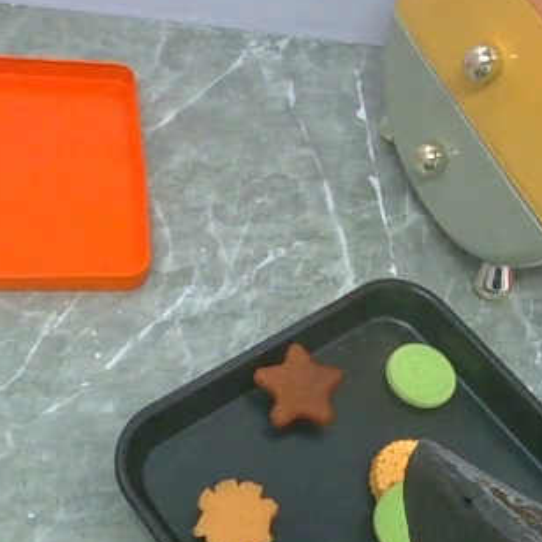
Suppose a tracker confused the two and placed the green round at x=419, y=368 at the star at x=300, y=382's location. In the image, is its error toward the left or right?
left
Which side of the star needs a block so the green round can't slide sideways into it, right or left, from the camera's view?
right
